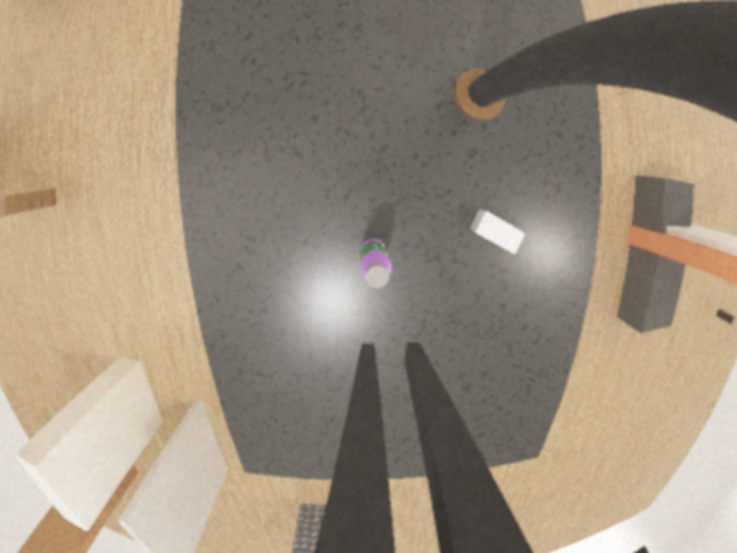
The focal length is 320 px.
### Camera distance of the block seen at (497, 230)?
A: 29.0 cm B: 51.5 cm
B: 51.5 cm

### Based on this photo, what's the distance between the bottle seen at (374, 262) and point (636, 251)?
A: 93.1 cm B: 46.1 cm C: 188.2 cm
C: 188.2 cm

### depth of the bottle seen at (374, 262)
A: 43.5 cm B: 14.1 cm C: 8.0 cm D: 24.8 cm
A: 43.5 cm

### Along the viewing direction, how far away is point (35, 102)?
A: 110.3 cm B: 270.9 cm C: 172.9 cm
A: 110.3 cm

